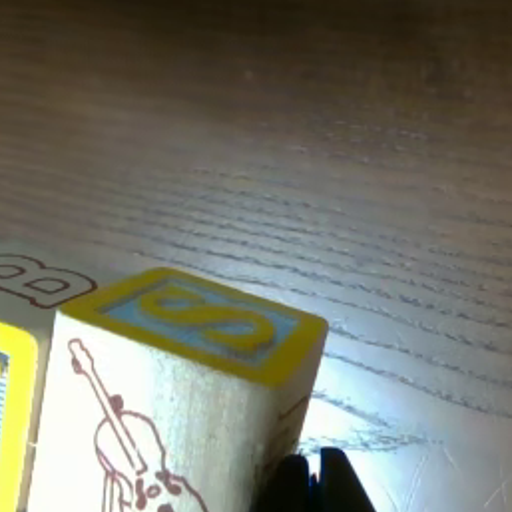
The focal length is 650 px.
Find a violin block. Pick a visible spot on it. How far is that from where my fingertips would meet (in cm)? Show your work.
Where the fingertips would meet: at (293, 505), depth ~ 9.5 cm
Violin block: at (184, 359), depth ~ 7.8 cm
Forward = object depth - fingertip depth = 7.8 - 9.5 = -1.7 cm
Right of the fingertips ~ -1.3 cm
Down from the fingertips ~ -2.4 cm
Distance = sqrt(forward**2 + right**2 + down**2) = sqrt((-1.7)**2 + (-1.3)**2 + (-2.4)**2) = 3.2 cm
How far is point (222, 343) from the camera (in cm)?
8.5
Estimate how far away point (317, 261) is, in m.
0.198
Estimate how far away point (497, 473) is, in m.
0.200
